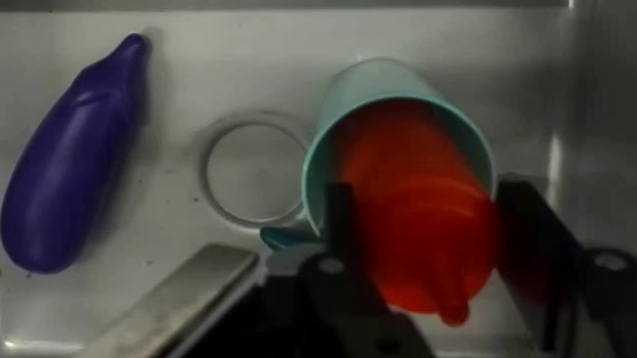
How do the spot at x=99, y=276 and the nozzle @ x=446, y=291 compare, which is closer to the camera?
nozzle @ x=446, y=291
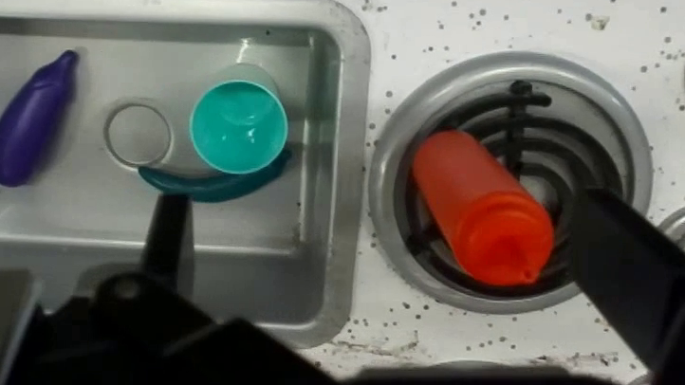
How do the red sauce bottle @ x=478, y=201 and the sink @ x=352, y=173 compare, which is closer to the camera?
red sauce bottle
